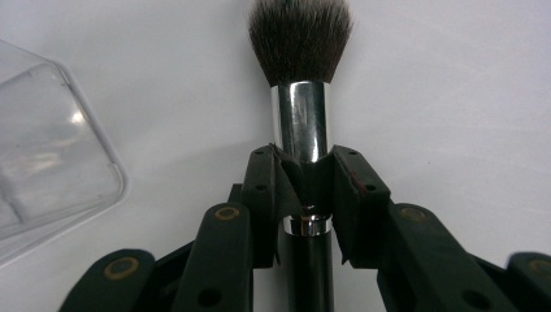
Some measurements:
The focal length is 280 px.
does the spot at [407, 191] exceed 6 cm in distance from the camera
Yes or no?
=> Yes.
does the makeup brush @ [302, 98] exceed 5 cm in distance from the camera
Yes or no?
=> Yes.
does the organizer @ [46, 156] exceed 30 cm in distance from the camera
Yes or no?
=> No.
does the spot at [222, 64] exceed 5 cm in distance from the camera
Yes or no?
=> Yes.
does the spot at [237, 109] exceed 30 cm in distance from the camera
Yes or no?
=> No.
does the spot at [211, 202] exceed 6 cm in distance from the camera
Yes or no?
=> Yes.
